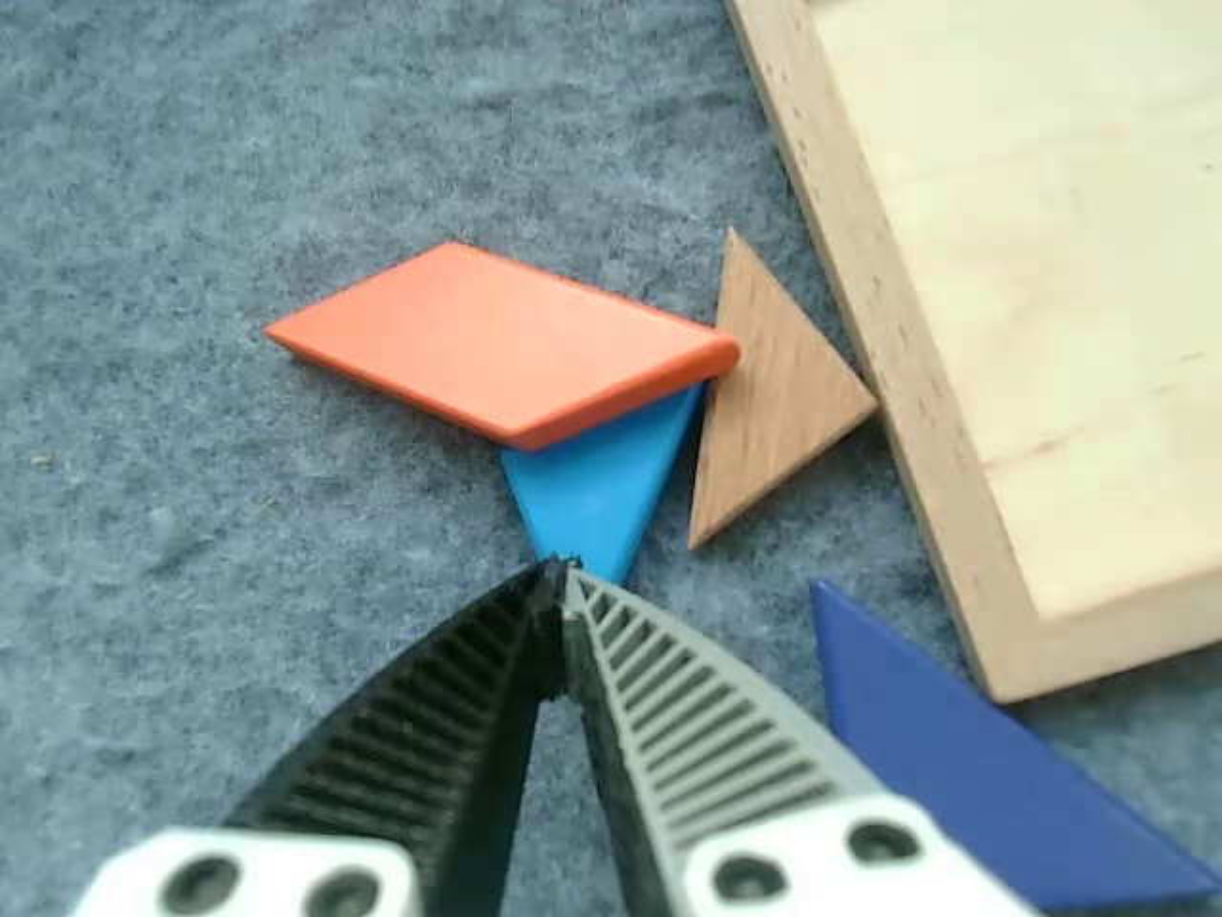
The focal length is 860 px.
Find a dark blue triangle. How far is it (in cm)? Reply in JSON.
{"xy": [974, 767], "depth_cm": 11.0}
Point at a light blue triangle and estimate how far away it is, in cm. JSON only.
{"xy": [602, 488], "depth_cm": 12.3}
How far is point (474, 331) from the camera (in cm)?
12.3
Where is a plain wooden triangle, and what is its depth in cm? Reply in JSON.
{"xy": [774, 392], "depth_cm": 12.0}
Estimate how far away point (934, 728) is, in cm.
11.2
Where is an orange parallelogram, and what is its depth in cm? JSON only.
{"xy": [501, 344], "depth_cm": 12.1}
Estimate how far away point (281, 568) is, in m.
0.140
